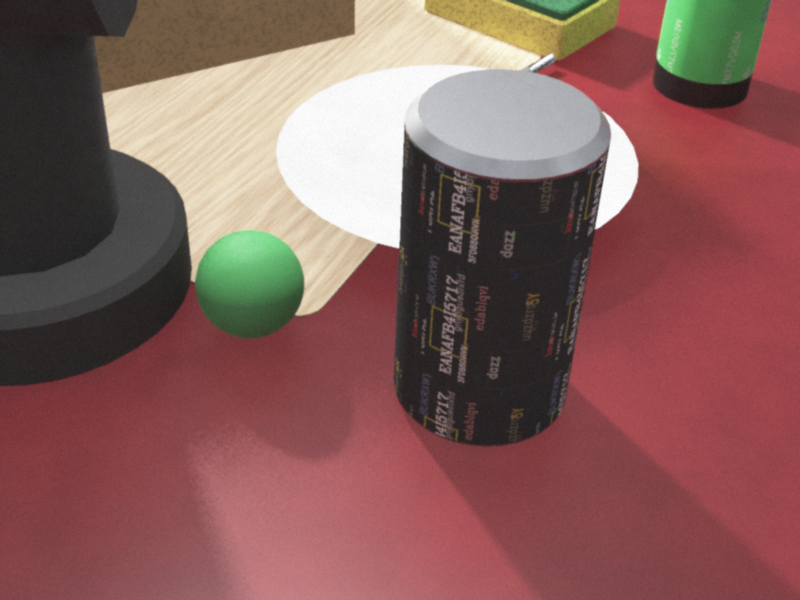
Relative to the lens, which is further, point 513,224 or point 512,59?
point 512,59

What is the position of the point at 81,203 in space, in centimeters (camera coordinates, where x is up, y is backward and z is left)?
(3.6, -42.2, 11.9)

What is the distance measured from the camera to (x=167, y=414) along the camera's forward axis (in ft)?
1.38

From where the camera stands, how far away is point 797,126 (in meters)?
0.60

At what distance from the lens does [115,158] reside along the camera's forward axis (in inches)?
19.22

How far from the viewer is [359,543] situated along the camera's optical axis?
37.6 centimetres

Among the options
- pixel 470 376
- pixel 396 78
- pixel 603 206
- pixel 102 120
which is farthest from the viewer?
pixel 396 78

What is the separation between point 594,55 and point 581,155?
338 millimetres

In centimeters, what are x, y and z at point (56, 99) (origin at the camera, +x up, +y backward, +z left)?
(6.9, -39.1, 11.9)

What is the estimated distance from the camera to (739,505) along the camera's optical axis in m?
0.39

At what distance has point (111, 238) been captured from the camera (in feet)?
1.45

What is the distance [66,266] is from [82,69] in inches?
2.99

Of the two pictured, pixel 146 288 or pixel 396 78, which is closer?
pixel 146 288

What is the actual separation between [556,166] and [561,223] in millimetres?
21

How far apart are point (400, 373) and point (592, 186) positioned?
106 mm

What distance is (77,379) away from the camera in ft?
1.42

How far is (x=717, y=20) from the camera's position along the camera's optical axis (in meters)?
0.58
